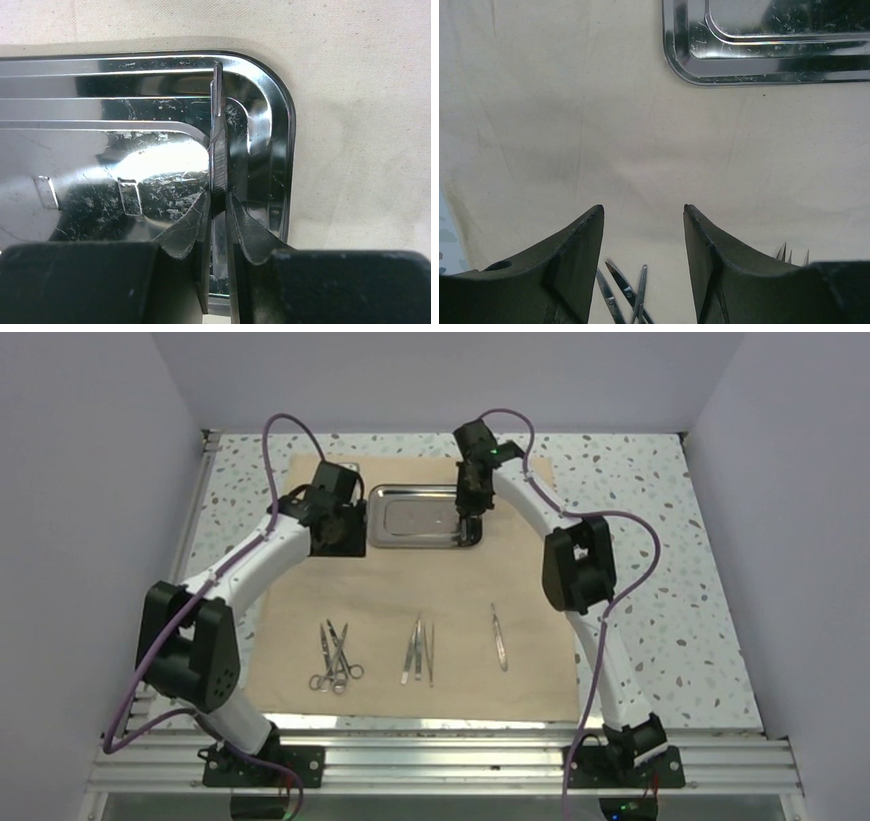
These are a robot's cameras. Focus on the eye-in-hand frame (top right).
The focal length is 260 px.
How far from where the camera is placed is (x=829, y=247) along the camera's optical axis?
26.6cm

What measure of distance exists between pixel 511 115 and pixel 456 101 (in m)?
0.046

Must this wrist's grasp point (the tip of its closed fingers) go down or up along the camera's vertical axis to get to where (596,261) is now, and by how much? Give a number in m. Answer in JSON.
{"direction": "down", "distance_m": 0.022}

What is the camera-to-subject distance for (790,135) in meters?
0.236

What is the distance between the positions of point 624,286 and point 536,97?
0.656ft

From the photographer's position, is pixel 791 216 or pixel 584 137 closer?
pixel 584 137

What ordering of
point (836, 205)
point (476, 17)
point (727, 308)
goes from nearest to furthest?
1. point (727, 308)
2. point (476, 17)
3. point (836, 205)

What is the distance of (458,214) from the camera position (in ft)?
0.807

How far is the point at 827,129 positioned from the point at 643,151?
168 mm

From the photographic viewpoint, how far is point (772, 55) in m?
0.217

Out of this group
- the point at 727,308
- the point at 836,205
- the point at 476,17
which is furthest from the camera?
the point at 836,205

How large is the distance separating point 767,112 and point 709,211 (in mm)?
105

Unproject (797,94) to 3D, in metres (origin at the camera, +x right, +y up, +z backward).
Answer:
(0.121, 0.061, -0.227)

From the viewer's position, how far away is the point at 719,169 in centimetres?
24.2

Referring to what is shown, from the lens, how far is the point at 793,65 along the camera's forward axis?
0.720 ft

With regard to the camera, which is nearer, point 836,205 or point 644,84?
point 644,84

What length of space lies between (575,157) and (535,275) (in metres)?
0.181

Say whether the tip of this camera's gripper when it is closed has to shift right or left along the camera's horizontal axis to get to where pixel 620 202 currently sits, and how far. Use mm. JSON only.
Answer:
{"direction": "left", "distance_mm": 27}

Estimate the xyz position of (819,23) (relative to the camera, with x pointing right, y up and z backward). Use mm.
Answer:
(132, 115, -212)

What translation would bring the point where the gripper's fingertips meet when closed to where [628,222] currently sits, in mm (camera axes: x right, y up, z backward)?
(-22, -31, -104)

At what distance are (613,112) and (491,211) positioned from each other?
0.485ft

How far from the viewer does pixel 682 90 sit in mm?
223

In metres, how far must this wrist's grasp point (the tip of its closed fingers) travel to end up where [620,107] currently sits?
0.108

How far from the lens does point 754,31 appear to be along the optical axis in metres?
0.212

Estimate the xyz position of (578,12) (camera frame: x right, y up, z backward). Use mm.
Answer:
(-63, 119, -205)

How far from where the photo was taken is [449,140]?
0.742 feet

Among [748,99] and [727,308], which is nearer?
[727,308]
